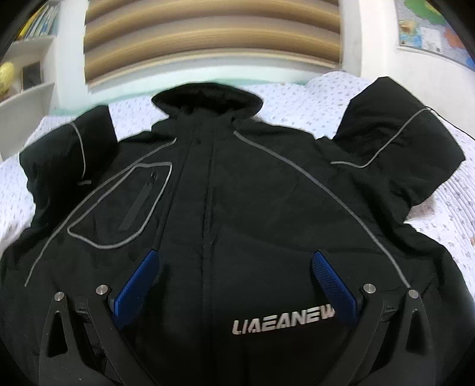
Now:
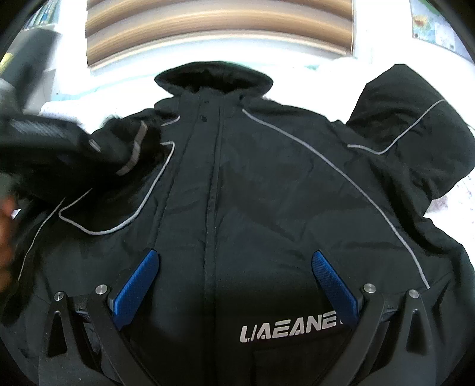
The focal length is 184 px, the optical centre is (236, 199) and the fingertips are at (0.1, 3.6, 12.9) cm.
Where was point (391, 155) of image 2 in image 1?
[373, 167]
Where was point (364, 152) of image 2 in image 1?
[346, 167]
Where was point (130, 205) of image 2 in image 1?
[134, 222]
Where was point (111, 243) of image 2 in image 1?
[117, 255]
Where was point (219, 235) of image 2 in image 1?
[214, 249]
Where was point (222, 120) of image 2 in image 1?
[215, 142]
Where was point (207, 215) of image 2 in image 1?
[204, 231]
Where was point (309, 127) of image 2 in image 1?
[296, 146]
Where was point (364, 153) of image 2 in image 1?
[346, 168]
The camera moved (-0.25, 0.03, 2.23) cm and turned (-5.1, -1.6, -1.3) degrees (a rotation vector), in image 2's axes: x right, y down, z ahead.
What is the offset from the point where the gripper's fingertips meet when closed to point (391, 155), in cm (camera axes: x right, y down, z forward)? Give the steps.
In image 1: (373, 167)
Lens distortion: too large to triangulate
Depth by eye: about 17.1 cm
Right of the camera: about 20.3 cm
Down from the camera: about -5.8 cm
Offset = (right, down, depth) - fingertips = (20.3, -5.8, 17.1) - (0.1, 3.6, 12.9) = (20.2, -9.4, 4.2) cm
Between the fingers? no
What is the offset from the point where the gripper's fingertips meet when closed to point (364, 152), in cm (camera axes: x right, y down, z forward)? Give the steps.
In image 1: (346, 167)
Lens distortion: too large to triangulate
Depth by eye: about 19.3 cm
Right of the camera: about 16.8 cm
Down from the camera: about -6.2 cm
Offset = (right, down, depth) - fingertips = (16.8, -6.2, 19.3) - (0.1, 3.6, 12.9) = (16.7, -9.8, 6.4) cm
Between the fingers? no
